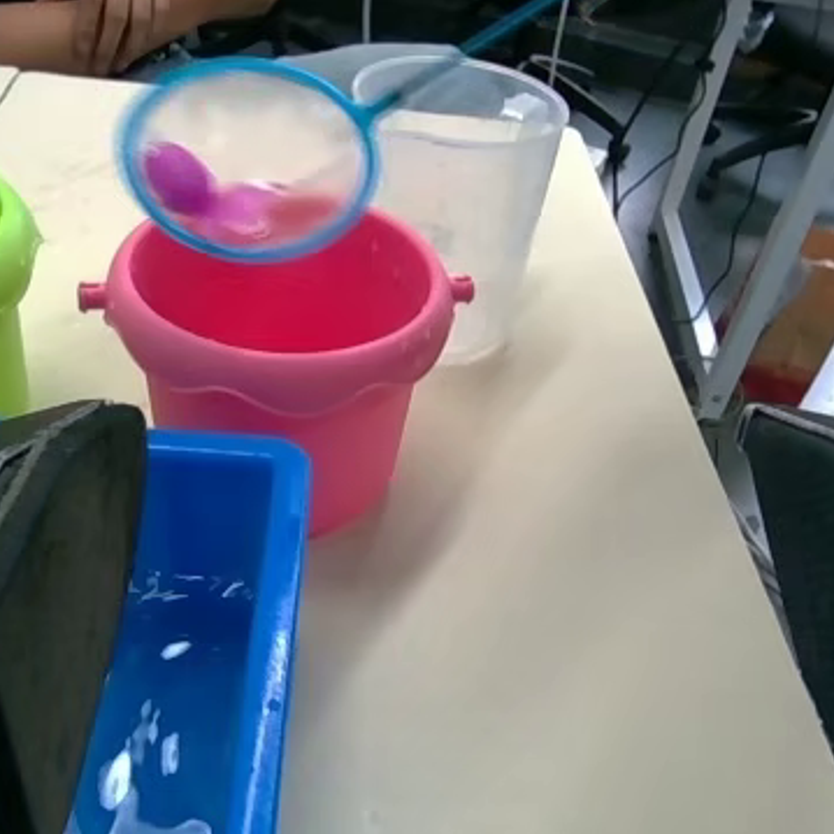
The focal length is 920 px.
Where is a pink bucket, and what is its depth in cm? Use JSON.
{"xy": [328, 370], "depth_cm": 26.2}
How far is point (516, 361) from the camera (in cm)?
43.3
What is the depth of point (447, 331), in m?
0.288
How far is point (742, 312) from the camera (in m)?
1.388
